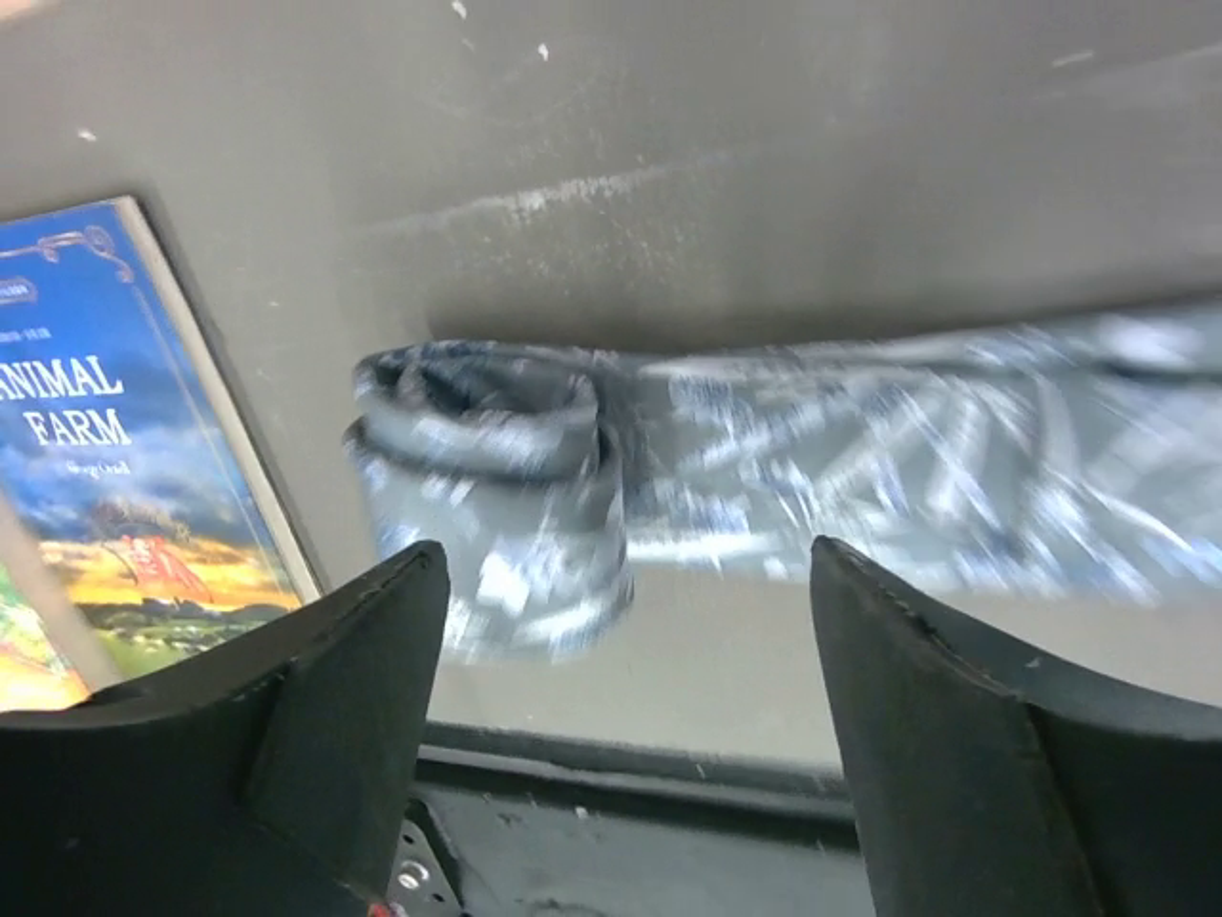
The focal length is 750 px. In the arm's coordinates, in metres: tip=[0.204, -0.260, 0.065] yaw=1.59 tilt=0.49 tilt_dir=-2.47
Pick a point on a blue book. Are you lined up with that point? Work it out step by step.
Blue book: pixel (138, 486)
Going straight down, the gripper lands at: (680, 459)
Gap right in the image ~ -0.205 m
Gap up in the image ~ -0.047 m
Image right, in the arm's axes = (cos(yaw), sin(yaw)) = (cos(1.59), sin(1.59)) = (-0.019, 1.000)
Image up, in the arm's axes = (-sin(yaw), cos(yaw)) = (-1.000, -0.019)
Move = gap right * image right + gap up * image up = -0.205 * (-0.019, 1.000) + (-0.047) * (-1.000, -0.019) = (0.051, -0.204) m
New position = tip + move = (0.204, -0.260) + (0.051, -0.204) = (0.255, -0.464) m
Length of the move = sqrt(0.051**2 + (-0.204)**2) = 0.210 m
Lined up (within 0.02 m)? 0.210 >= 0.02, so no
